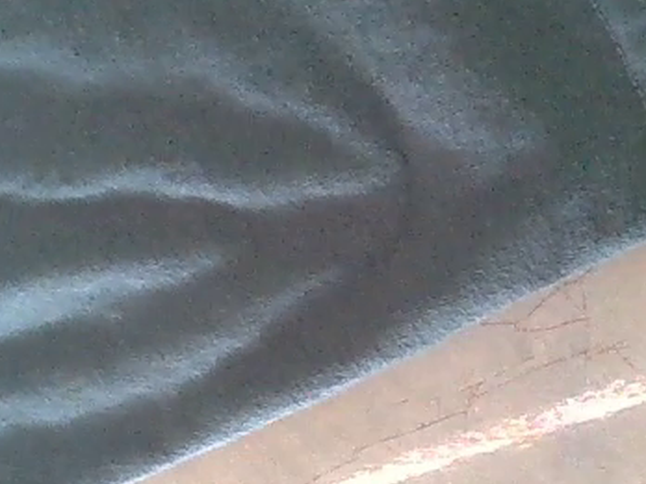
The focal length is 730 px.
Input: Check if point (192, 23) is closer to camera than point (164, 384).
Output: yes
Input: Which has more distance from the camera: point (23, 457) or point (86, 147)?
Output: point (23, 457)
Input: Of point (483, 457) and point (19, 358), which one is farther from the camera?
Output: point (19, 358)
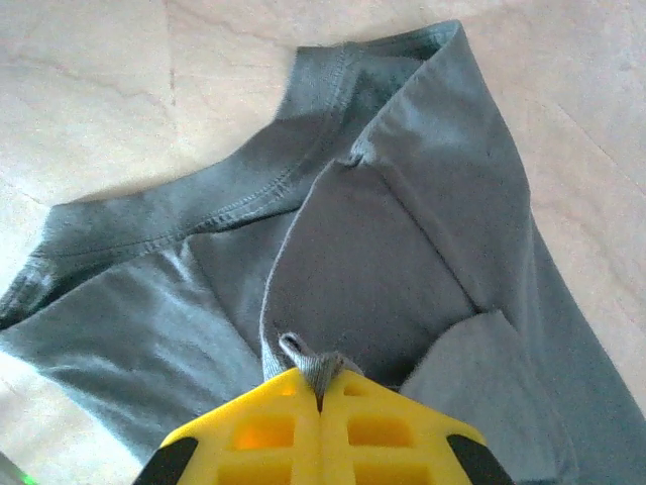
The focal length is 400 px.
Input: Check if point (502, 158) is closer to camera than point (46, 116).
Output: no
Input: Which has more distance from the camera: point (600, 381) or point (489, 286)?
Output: point (600, 381)
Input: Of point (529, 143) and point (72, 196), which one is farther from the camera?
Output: point (529, 143)
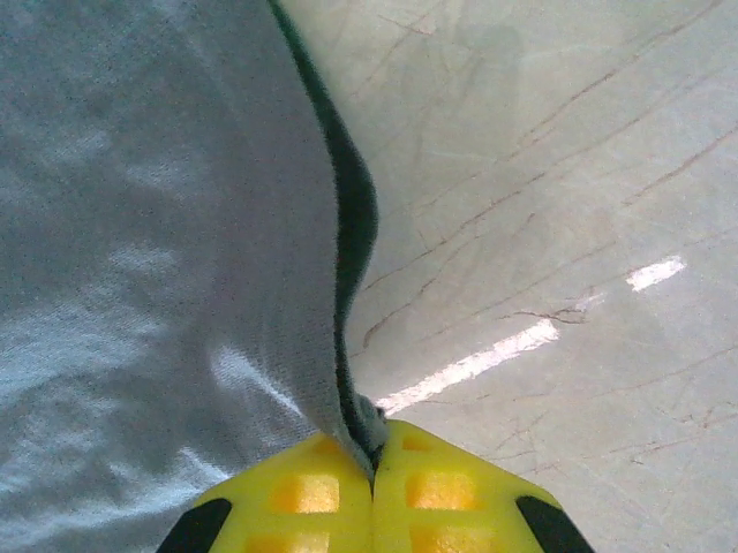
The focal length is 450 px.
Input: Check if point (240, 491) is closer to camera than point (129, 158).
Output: yes
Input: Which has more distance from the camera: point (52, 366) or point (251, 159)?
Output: point (52, 366)
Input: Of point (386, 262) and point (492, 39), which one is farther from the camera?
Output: point (386, 262)
